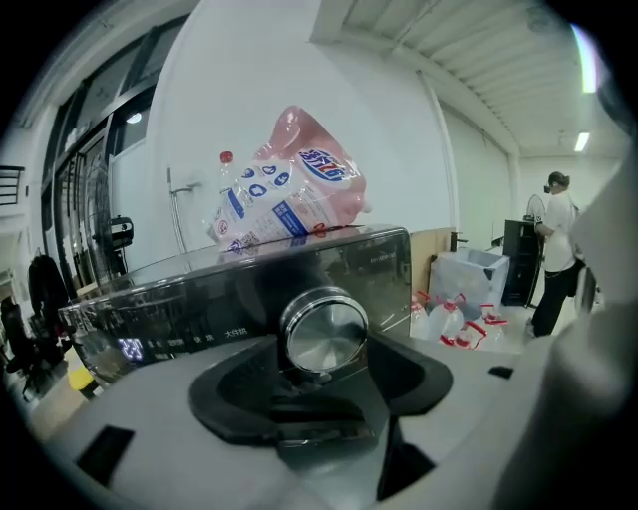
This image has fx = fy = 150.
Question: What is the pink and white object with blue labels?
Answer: It is a glossy plastic package with blue printed labels.

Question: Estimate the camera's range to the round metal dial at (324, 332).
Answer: ~9.3 cm

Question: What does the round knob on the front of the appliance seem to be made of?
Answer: The knob appears to be made of metal, or to have a metallic finish.

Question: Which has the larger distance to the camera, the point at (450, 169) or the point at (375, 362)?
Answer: the point at (450, 169)

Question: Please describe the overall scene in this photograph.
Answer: The photograph shows a wide, fisheye view of a white-walled indoor space, with a dark-fronted appliance close to a gripper in the foreground. A printed package rests on top of the appliance, and a person in a white top and dark trousers stands in the background on the right. Glass doors or windows with dark frames are visible on the left.

